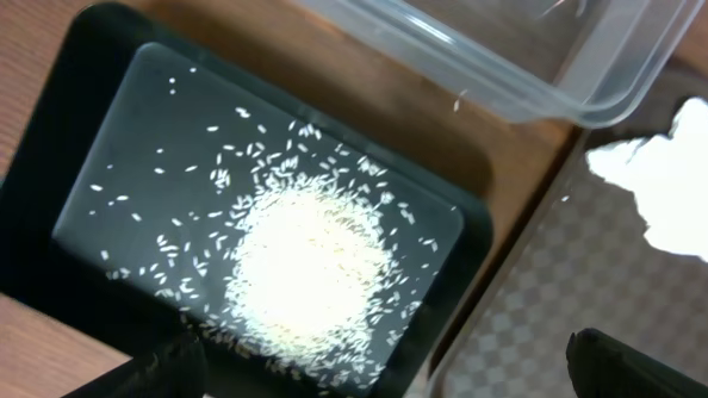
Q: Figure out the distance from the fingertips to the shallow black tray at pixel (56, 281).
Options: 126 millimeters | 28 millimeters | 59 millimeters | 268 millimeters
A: 268 millimeters
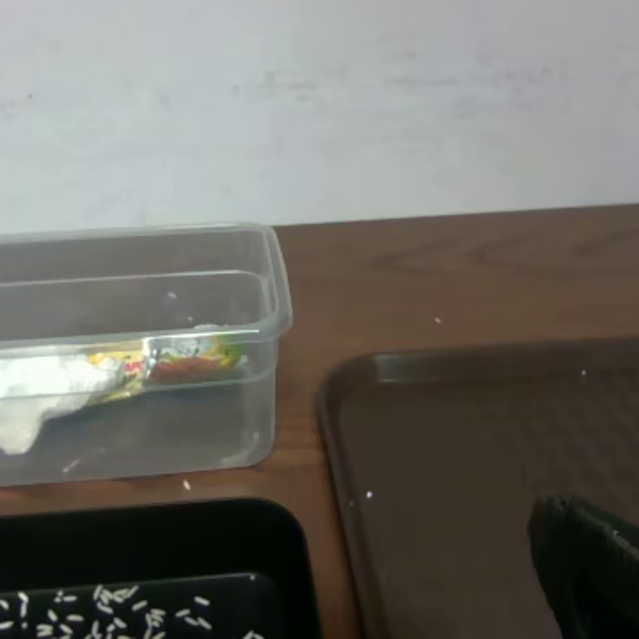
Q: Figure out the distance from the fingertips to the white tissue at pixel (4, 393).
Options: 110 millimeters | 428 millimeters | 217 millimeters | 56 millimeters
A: 217 millimeters
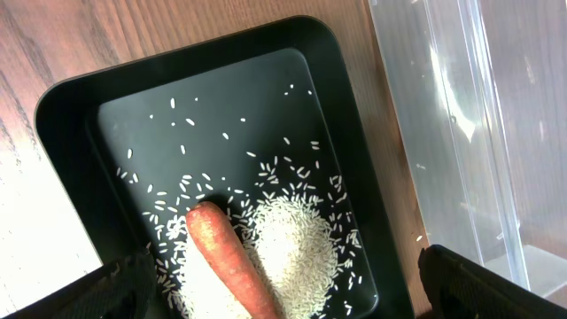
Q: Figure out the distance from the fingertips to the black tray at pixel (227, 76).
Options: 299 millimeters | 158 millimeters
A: 158 millimeters
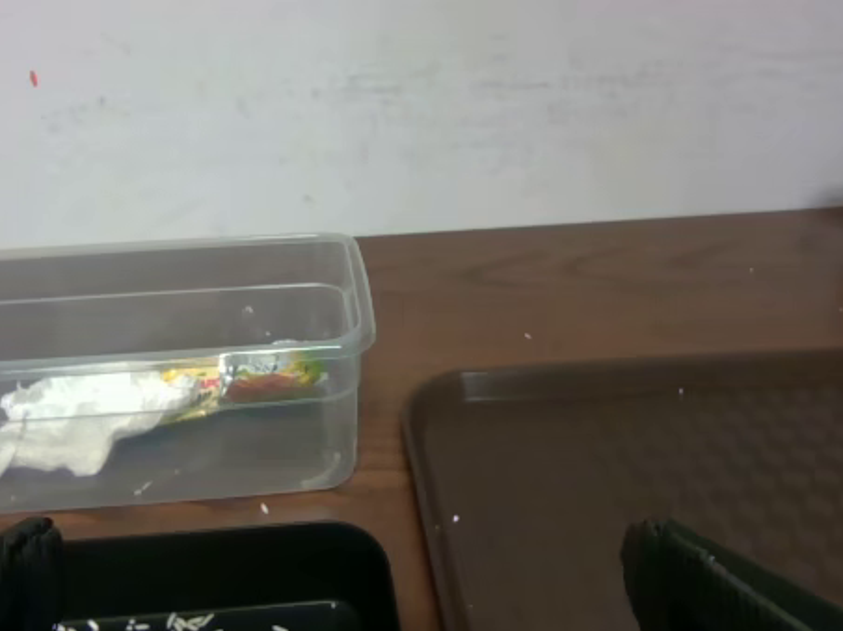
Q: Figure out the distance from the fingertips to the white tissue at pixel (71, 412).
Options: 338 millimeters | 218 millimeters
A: 218 millimeters
